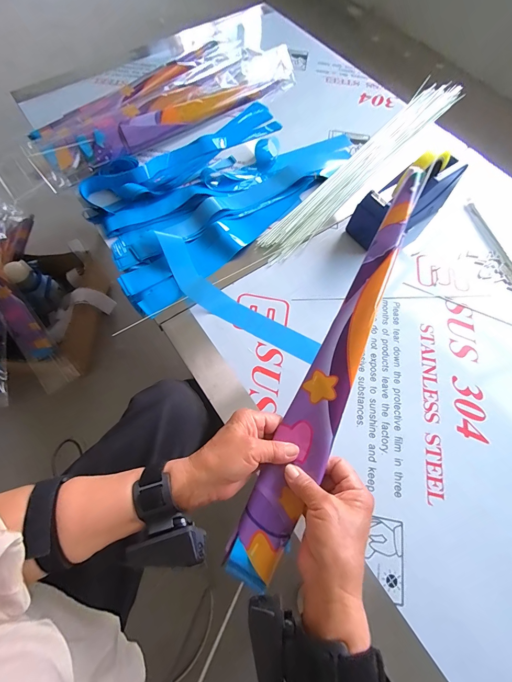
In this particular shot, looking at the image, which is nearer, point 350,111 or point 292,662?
point 292,662

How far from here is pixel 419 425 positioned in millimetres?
470

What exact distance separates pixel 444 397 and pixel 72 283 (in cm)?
109.1

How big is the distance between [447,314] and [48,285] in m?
1.08

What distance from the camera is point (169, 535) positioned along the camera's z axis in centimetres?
27.7

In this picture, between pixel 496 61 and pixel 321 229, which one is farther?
pixel 496 61

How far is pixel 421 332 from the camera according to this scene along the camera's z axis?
0.53m

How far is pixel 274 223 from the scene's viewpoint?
62.4cm

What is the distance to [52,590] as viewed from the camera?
0.31 metres

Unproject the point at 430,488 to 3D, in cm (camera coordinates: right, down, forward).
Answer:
(24.6, 20.9, 43.4)

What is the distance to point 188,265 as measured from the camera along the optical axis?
0.57 metres

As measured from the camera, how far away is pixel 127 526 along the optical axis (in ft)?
0.93

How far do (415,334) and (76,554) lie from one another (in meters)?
0.55

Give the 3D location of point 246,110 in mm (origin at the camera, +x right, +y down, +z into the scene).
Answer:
(-24, -557, 750)

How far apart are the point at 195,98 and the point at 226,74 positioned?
0.339 feet

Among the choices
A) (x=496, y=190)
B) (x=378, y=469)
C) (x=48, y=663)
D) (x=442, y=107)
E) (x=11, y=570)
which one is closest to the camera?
(x=48, y=663)

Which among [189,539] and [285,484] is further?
[285,484]

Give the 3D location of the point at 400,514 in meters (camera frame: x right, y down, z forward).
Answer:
(0.198, 0.241, 0.420)

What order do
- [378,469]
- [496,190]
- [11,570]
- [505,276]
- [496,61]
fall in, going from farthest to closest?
[496,61] > [496,190] > [505,276] > [378,469] > [11,570]

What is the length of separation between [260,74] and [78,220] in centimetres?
82.5

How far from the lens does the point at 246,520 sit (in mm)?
306

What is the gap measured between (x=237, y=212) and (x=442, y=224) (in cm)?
43.9

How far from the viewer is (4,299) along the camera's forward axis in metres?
0.83
